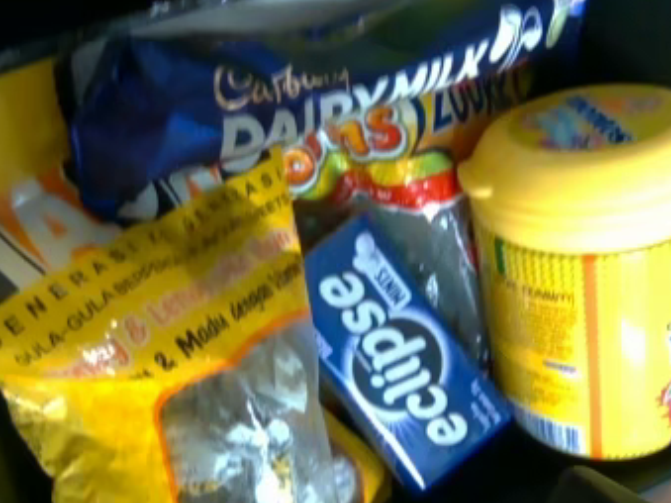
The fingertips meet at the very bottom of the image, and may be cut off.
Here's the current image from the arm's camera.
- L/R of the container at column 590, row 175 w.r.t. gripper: right
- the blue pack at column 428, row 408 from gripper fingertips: 4 inches
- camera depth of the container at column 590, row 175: 6 inches
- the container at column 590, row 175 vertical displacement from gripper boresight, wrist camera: 1 inch up
